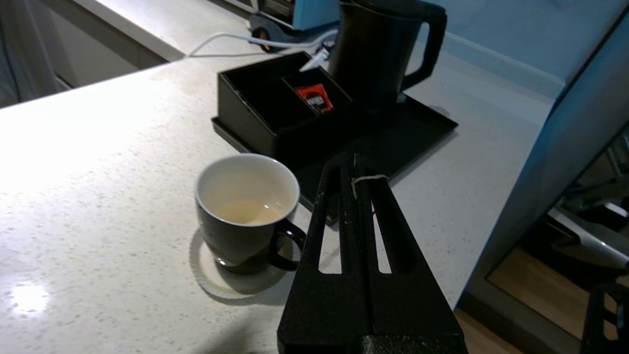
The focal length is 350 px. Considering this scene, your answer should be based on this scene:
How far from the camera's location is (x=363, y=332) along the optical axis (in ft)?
0.220

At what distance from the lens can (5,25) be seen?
4.225ft

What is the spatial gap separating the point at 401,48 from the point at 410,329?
502 millimetres

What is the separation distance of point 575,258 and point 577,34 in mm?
1134

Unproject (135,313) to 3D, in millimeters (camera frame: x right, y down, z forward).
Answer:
(-158, 121, 307)

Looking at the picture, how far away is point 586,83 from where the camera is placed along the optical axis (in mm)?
786

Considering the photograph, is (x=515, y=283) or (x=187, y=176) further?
(x=515, y=283)

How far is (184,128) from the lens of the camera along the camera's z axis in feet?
1.647

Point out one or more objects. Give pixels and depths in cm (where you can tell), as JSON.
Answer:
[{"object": "matte black kettle", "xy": [379, 46], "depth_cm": 49.6}, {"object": "black cup", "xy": [246, 216]}, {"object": "red sachet", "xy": [313, 98], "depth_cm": 52.1}]

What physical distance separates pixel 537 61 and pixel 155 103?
2.811ft

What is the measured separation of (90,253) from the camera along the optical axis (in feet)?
1.118

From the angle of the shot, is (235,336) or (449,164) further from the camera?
(449,164)

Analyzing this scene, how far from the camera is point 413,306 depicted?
72mm

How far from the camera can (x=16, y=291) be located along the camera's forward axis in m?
0.304

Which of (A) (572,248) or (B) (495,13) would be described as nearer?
(B) (495,13)

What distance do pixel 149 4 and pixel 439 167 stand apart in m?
0.741

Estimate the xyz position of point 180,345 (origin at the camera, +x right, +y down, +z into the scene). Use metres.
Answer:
(-0.114, 0.144, 0.294)

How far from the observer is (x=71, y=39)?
102.0 cm
